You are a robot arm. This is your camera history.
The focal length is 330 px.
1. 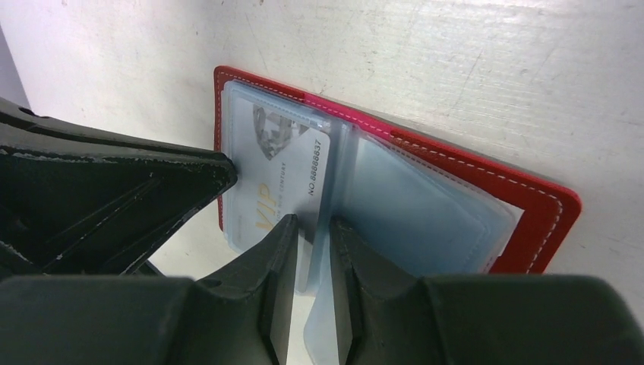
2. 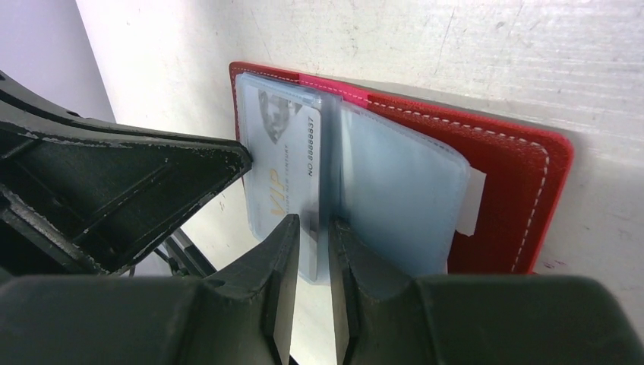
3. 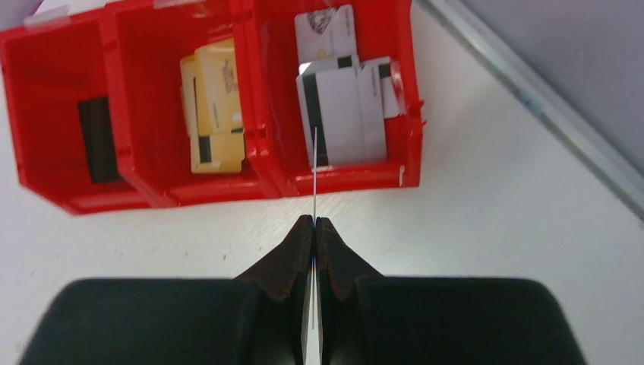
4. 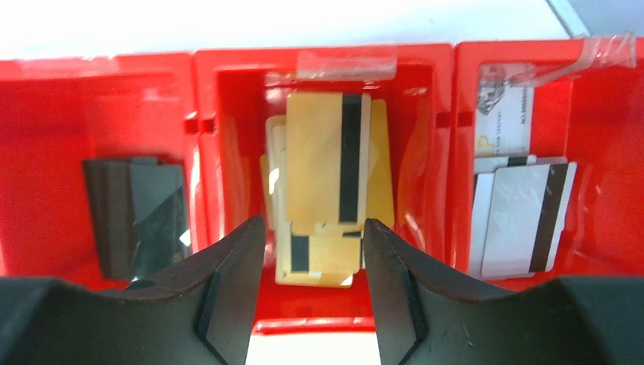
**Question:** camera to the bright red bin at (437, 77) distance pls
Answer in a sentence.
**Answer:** The depth of the bright red bin at (437, 77) is 5.8 inches.

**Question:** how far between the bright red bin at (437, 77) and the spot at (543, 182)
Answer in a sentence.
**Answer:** A string stretched from the bright red bin at (437, 77) to the spot at (543, 182) would measure 4.9 inches.

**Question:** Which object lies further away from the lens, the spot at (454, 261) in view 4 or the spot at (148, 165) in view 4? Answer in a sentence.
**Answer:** For the spot at (454, 261) in view 4 versus the spot at (148, 165) in view 4, the deeper object is the spot at (148, 165) in view 4.

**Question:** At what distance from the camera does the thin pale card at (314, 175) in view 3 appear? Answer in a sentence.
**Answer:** The camera's distance to the thin pale card at (314, 175) in view 3 comes out to 11.0 inches.

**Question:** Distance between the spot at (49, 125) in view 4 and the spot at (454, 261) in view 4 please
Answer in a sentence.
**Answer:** Measured in 3D, the distance from the spot at (49, 125) in view 4 to the spot at (454, 261) in view 4 is 9.5 inches.

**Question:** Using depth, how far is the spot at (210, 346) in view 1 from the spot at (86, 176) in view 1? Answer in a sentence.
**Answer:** The spot at (210, 346) in view 1 and the spot at (86, 176) in view 1 sit about 4.3 inches from each other.

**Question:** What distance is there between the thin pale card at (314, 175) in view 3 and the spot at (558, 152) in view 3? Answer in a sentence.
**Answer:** Measured point to point, the thin pale card at (314, 175) in view 3 and the spot at (558, 152) in view 3 are 8.3 inches apart.

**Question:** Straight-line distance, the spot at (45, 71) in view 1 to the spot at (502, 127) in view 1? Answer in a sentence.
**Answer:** The estimated distance from the spot at (502, 127) in view 1 to the spot at (45, 71) in view 1 is 17.6 inches.

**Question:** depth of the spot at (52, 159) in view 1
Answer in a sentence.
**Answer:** From where the picture was taken, the spot at (52, 159) in view 1 is about 4.4 inches away.

